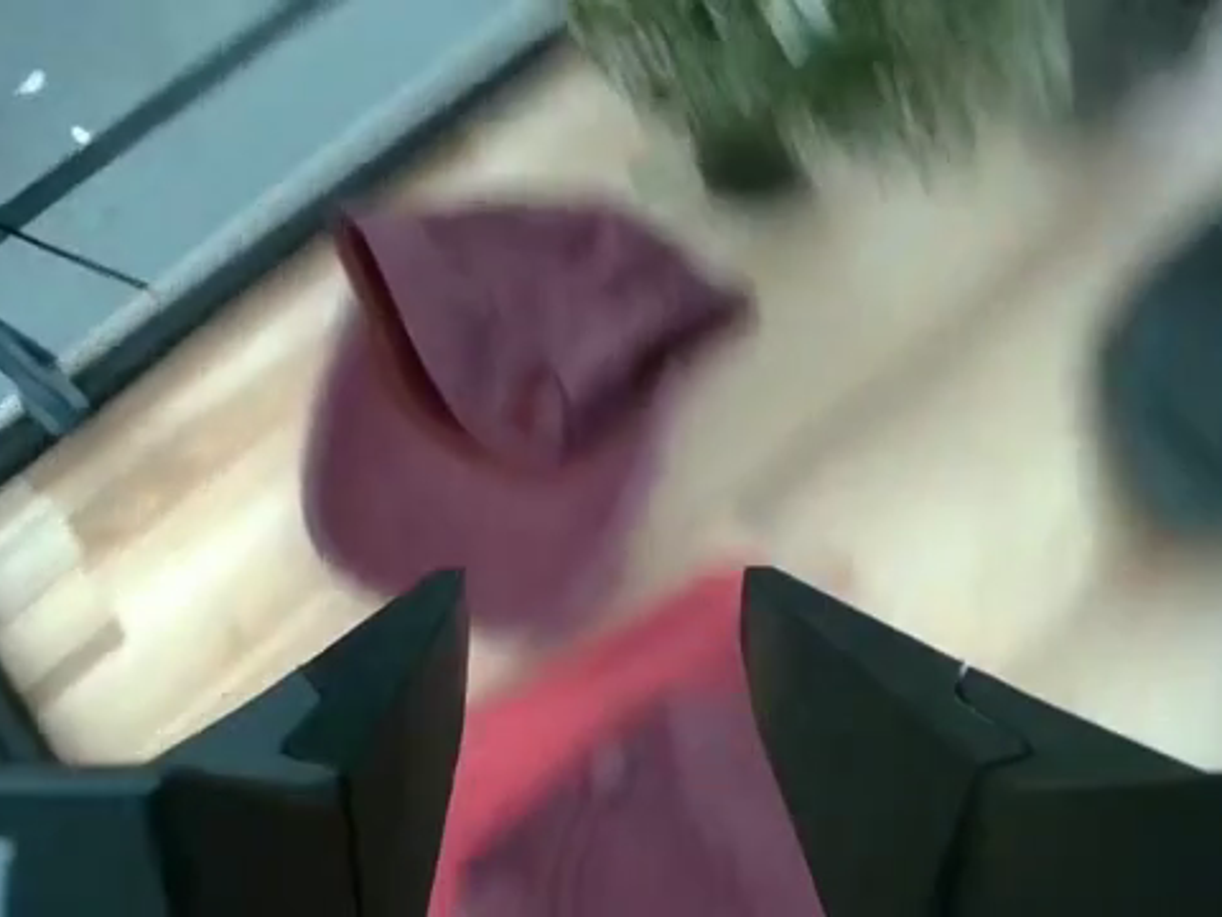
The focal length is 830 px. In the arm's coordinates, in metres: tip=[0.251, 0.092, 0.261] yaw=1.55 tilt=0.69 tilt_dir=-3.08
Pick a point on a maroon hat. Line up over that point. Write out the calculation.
Maroon hat: pixel (507, 383)
Spot straight below the gripper: (600, 712)
Error right in the picture ≈ -0.042 m
Error up in the picture ≈ 0.156 m
Picture right, in the arm's axes = (cos(yaw), sin(yaw)) = (cos(1.55), sin(1.55)) = (0.021, 1.000)
Picture up, in the arm's axes = (-sin(yaw), cos(yaw)) = (-1.000, 0.021)
Move = error right × picture right + error up × picture up = -0.042 × (0.021, 1.000) + 0.156 × (-1.000, 0.021) = (-0.157, -0.039) m
Target = tip + move = (0.251, 0.092) + (-0.157, -0.039) = (0.094, 0.053) m
Distance to move = √((-0.157)² + (-0.039)²) = 0.162 m
Lined up already (within 0.02 m)? 0.162 ≥ 0.02, so no
